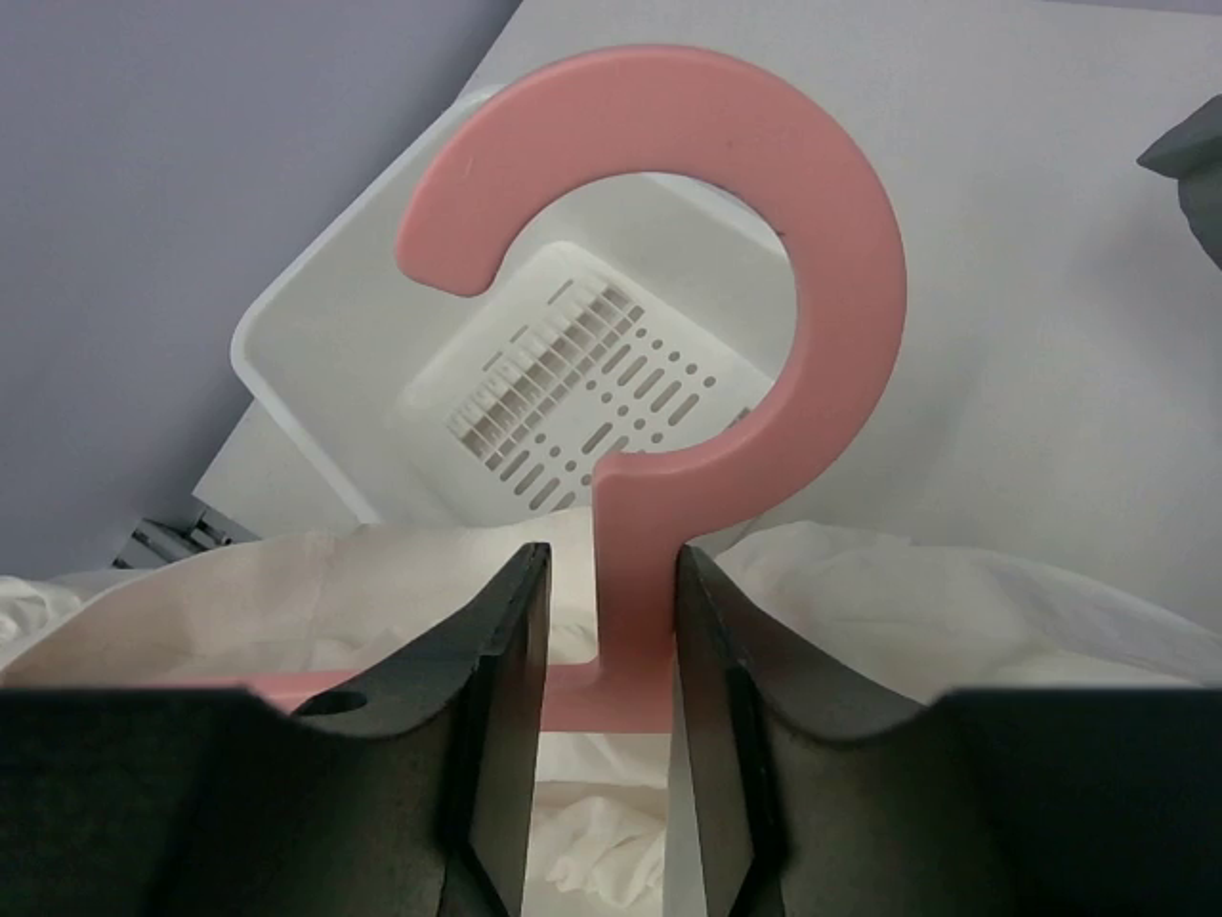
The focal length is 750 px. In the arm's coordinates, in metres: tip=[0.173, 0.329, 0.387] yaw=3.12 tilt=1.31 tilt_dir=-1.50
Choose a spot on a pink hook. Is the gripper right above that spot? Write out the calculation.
Pink hook: pixel (608, 113)
Where the gripper would land: (609, 564)
Offset right in the picture ≈ 0.023 m
Offset up in the picture ≈ 0.040 m
Picture right, in the arm's axes = (cos(yaw), sin(yaw)) = (cos(3.12), sin(3.12)) = (-1.000, 0.022)
Picture up, in the arm's axes = (-sin(yaw), cos(yaw)) = (-0.022, -1.000)
Move = offset right × picture right + offset up × picture up = 0.023 × (-1.000, 0.022) + 0.040 × (-0.022, -1.000) = (-0.024, -0.039) m
New position = tip + move = (0.173, 0.329) + (-0.024, -0.039) = (0.149, 0.290) m
Distance to move = √((-0.024)² + (-0.039)²) = 0.046 m
Lined up (within 0.02 m)? 0.046 ≥ 0.02, so no
